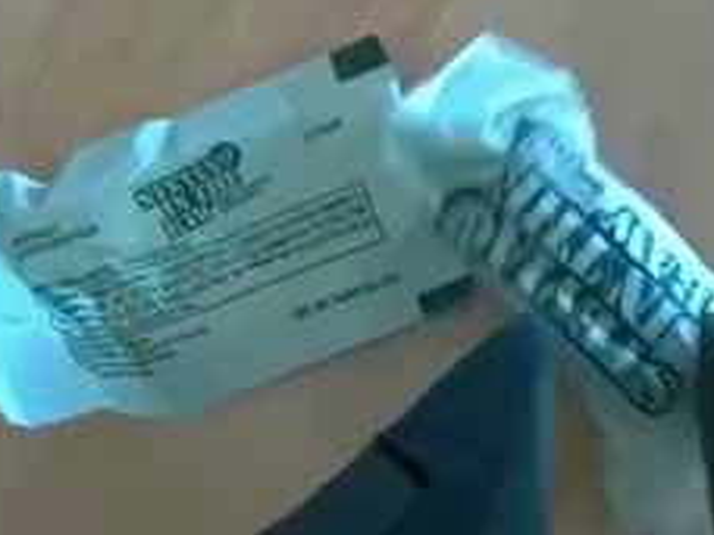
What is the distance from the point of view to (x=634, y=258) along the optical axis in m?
0.106

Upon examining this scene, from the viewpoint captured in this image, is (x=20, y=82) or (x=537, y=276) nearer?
(x=537, y=276)

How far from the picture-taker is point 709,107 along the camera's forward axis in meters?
0.118

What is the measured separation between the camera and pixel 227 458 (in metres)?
0.122

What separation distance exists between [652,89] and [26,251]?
0.075 metres

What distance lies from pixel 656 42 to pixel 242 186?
0.173 feet

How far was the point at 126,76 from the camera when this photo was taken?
132mm

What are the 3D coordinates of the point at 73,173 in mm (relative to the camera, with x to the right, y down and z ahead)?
(-33, -11, 129)

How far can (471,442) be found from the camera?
77mm

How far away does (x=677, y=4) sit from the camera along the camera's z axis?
0.120 metres

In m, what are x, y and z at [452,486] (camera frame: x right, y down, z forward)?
(0.007, 0.015, 0.070)

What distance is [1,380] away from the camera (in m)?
0.115

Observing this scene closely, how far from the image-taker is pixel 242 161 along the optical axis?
0.125 metres

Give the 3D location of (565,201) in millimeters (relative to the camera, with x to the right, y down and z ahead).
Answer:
(22, -7, 107)

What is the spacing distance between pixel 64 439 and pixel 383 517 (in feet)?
0.226

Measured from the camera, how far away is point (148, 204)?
0.126 m

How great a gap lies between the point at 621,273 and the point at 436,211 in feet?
0.074

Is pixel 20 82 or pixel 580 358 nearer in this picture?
pixel 580 358

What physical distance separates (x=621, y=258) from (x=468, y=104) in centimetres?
2.4

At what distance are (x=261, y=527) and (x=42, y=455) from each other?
0.087 ft
